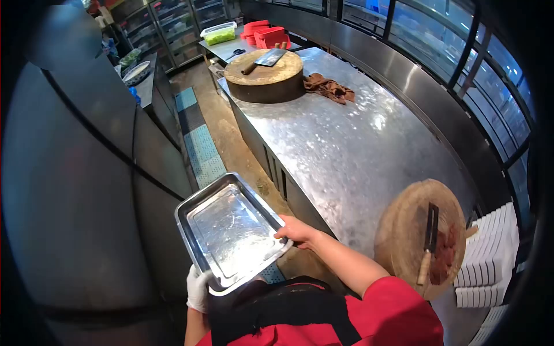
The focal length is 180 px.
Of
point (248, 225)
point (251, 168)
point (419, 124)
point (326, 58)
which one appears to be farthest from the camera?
point (251, 168)

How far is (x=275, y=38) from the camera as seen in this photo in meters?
0.90

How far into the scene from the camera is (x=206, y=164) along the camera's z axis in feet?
5.09

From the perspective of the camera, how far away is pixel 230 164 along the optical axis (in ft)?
4.97

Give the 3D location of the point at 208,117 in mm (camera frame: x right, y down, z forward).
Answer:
(-691, -628, 1800)

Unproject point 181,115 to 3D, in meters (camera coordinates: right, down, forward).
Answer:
(-1.083, -0.714, 1.882)

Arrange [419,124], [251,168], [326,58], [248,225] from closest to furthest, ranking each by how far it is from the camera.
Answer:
1. [248,225]
2. [419,124]
3. [326,58]
4. [251,168]

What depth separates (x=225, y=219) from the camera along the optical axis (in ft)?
1.74

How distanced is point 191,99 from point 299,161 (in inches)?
76.96

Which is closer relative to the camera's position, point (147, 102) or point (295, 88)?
point (295, 88)

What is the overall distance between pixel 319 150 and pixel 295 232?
0.37 m

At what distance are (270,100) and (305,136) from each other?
25.2 centimetres

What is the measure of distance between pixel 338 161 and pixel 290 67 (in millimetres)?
498

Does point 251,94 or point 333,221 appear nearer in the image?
point 333,221

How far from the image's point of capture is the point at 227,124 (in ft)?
5.61

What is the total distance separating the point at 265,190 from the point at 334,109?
2.775ft

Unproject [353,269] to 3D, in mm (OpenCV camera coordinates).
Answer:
(181, 208, 317)

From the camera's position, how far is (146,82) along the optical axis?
1.12 metres

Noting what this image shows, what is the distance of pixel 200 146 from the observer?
1.64 m

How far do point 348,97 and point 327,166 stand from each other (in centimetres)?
41.4

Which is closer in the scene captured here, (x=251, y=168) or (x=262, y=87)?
(x=262, y=87)

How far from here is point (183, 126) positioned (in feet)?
5.87

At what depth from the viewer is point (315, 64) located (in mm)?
911
